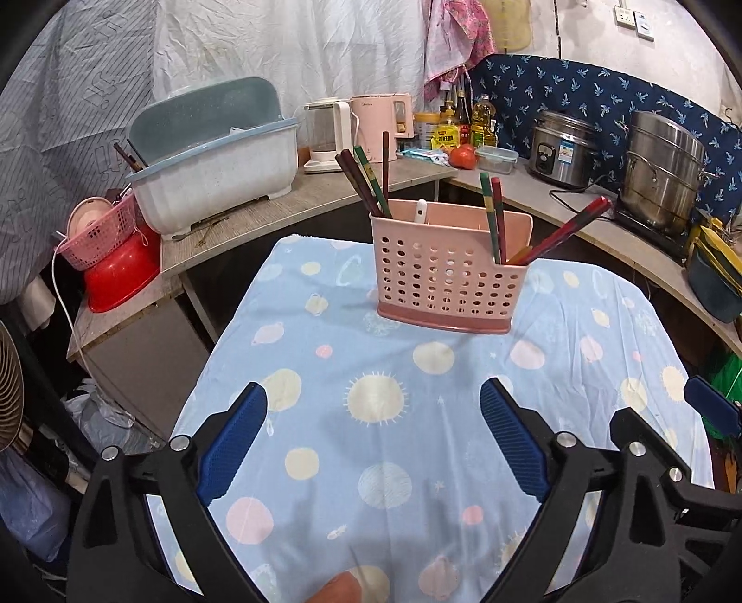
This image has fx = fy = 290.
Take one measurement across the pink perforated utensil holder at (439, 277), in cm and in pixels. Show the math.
Real span ≈ 16.0 cm
Edge pixels: (439, 328), (453, 204)
Span in pixels = √((453 - 439)² + (328 - 204)²) = 125 px
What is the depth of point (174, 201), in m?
0.453
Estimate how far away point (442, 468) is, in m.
0.228
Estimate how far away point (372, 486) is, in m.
0.220
